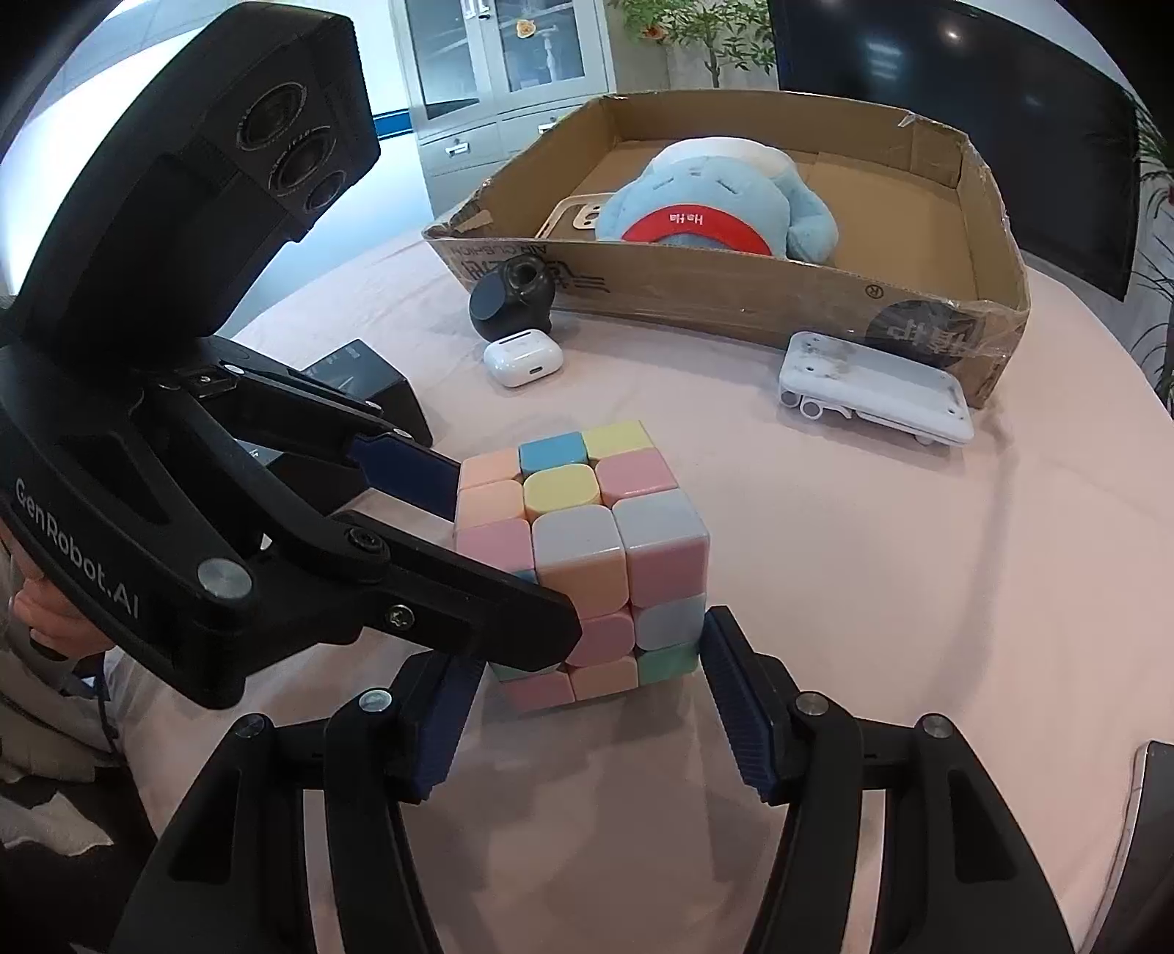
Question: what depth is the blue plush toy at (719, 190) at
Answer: It's about 21.7 centimetres away.

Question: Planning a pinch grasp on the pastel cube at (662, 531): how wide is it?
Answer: 1.7 centimetres wide.

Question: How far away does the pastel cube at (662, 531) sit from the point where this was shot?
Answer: Around 9.3 centimetres.

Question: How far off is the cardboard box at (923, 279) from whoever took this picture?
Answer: It's 24.9 centimetres away.

